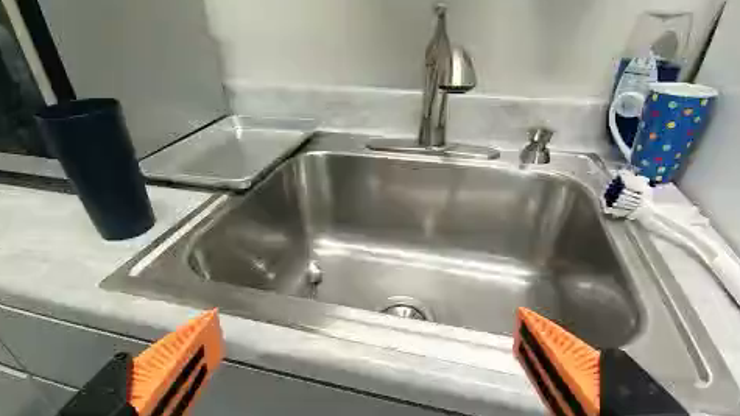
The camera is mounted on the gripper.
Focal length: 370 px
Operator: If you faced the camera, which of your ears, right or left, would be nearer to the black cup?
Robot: Right.
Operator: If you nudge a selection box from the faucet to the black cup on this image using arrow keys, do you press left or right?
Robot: Left.
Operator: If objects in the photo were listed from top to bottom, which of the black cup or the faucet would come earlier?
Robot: The faucet.
